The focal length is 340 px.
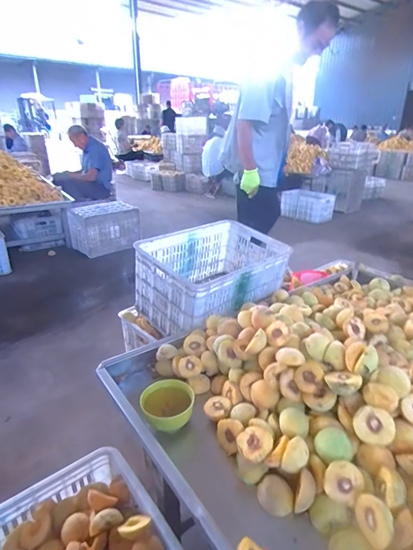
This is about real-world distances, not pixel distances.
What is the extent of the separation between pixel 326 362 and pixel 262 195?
4.804 ft

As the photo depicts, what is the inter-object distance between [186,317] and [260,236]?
1.744 feet

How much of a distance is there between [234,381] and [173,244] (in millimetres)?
662

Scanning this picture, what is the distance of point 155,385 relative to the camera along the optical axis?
72.6 centimetres

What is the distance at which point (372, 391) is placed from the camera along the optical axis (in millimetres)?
582

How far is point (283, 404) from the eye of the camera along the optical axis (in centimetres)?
66.3

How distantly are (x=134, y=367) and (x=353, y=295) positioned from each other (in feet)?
2.457

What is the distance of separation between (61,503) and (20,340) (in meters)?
1.103

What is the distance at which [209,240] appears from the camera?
139.9cm

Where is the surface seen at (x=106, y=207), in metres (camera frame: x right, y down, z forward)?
(-0.833, -0.560, 2.805)

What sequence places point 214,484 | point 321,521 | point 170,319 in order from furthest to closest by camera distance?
1. point 170,319
2. point 214,484
3. point 321,521

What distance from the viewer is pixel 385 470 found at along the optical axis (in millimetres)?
515

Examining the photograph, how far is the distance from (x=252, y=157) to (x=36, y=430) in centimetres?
156.5

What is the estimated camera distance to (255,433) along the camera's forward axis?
0.598 meters

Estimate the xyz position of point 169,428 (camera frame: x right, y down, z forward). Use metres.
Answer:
(-0.073, 0.300, 0.655)

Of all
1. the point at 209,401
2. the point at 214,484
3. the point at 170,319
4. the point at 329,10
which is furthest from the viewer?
the point at 329,10

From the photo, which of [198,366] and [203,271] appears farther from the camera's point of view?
[203,271]

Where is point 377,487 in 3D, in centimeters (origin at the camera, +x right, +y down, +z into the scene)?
(26.0, 32.3, 51.2)

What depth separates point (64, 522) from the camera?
668 mm

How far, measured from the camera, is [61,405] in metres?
1.280

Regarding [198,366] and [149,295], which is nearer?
[198,366]

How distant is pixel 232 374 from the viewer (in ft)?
2.448

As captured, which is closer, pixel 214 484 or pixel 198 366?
pixel 214 484
